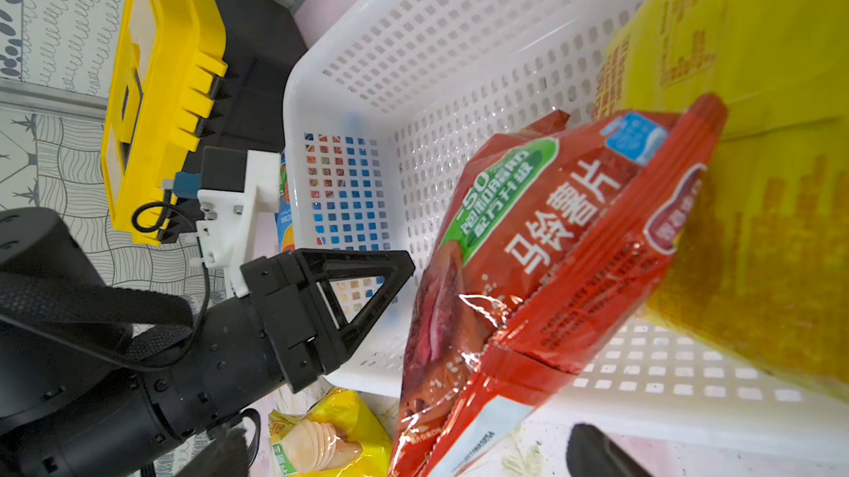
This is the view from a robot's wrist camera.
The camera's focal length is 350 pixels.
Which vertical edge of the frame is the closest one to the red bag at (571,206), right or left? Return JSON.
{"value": "right"}

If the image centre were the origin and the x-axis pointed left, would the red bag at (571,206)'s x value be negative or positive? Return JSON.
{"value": "negative"}

